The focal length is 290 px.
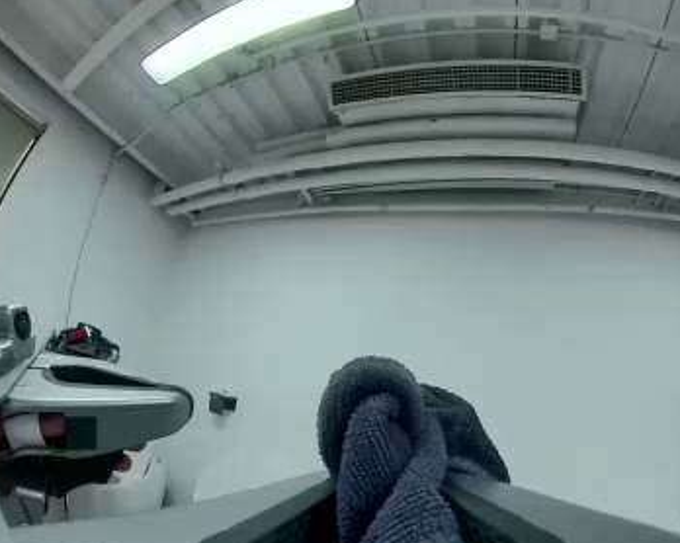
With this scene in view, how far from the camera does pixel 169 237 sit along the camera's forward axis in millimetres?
2679

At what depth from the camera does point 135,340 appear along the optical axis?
2.247 metres

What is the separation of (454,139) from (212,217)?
7.150ft

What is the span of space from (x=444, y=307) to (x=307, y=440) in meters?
1.097

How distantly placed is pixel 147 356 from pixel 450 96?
2.856 m

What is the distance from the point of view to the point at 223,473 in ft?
4.398

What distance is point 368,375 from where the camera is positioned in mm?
88

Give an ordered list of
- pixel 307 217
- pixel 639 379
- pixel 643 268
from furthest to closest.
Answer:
1. pixel 307 217
2. pixel 643 268
3. pixel 639 379

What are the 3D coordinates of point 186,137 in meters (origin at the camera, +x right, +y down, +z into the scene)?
(-1.213, -1.066, 2.221)

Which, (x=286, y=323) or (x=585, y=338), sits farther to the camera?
(x=286, y=323)

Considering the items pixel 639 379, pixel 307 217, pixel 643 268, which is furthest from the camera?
pixel 307 217

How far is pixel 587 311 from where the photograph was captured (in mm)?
1239

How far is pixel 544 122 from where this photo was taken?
1.217m

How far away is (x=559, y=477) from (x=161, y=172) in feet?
11.177

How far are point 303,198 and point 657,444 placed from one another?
2.695 m

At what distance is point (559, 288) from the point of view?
4.454 feet

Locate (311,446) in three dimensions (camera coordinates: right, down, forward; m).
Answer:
(-0.189, 0.976, 1.495)

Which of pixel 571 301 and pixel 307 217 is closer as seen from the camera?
pixel 571 301

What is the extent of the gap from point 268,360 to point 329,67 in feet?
5.831

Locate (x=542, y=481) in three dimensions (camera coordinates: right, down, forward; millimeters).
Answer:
(938, 979, 962)

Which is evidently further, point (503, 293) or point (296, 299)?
point (296, 299)

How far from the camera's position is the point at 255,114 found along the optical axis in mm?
1965

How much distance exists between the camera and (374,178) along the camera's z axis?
70.55 inches
